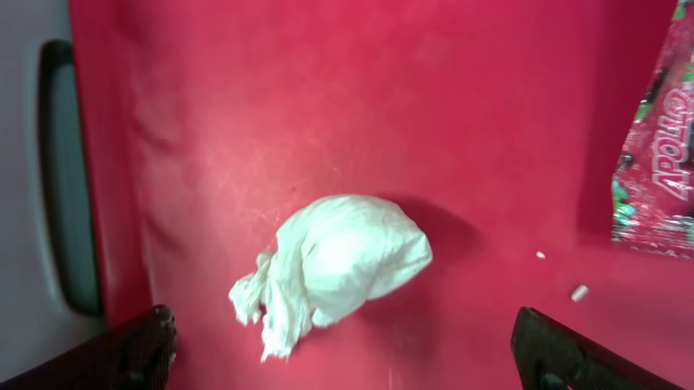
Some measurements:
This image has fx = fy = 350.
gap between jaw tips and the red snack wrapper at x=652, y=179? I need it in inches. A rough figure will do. 4
